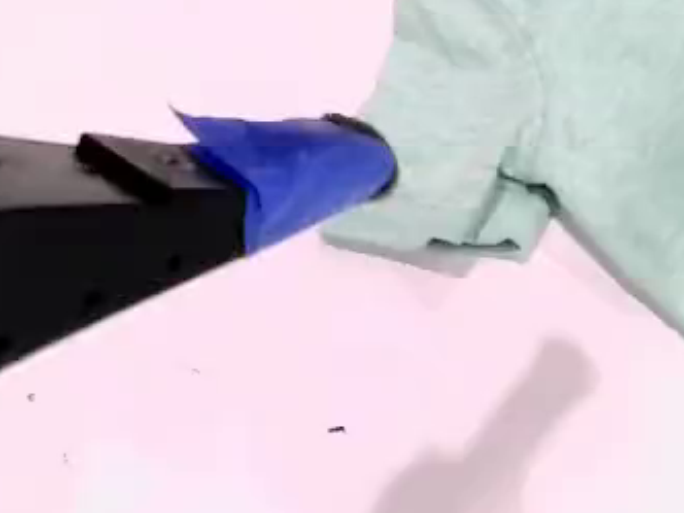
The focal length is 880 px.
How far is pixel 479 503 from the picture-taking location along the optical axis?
200 millimetres

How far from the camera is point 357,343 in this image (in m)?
0.231

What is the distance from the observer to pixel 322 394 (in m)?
0.235

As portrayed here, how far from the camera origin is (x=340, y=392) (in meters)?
0.231

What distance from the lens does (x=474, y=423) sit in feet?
0.671

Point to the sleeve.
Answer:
[462, 130]

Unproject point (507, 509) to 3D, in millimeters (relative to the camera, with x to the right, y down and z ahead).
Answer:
(36, 60, 195)

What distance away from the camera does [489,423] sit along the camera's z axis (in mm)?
202

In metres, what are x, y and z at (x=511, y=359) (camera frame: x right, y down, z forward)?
(0.039, 0.026, 0.202)

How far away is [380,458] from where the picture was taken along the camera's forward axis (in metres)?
0.219

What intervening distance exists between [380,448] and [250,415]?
4.4cm

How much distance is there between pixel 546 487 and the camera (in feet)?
0.623
